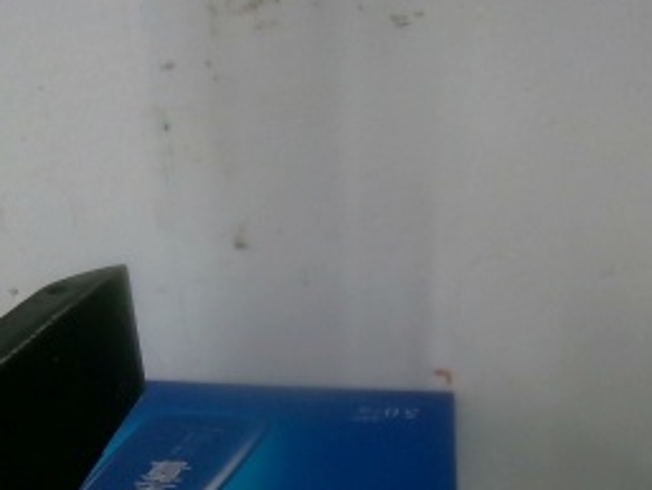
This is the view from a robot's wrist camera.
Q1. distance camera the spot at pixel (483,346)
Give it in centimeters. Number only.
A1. 29.7

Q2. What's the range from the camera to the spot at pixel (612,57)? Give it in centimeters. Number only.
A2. 25.9

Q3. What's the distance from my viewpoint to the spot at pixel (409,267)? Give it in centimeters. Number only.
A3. 29.7

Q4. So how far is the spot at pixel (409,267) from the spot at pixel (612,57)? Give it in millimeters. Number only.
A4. 142

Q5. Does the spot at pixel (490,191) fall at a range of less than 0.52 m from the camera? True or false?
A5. True

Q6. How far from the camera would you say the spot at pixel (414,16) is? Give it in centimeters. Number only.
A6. 27.5

